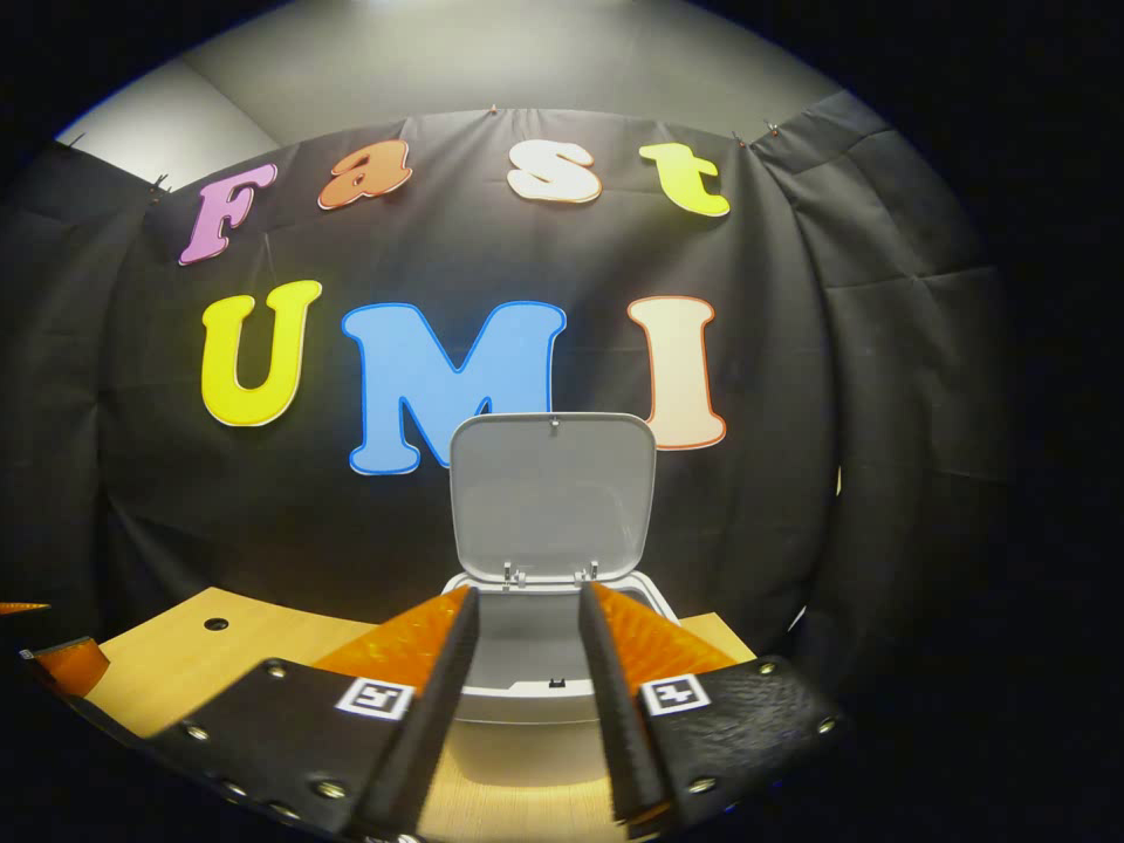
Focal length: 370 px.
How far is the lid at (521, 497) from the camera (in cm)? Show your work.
Actual size ≈ 19.6 cm
Opposite edges: (452, 497), (651, 497)
Size in pixels = 651 − 452 = 199 px
Distance = focal length × actual size / size in pixels = 370 × 19.6 / 199 = 36.4 cm
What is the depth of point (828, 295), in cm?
56.0
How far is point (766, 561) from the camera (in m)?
0.596
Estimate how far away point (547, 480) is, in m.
0.347
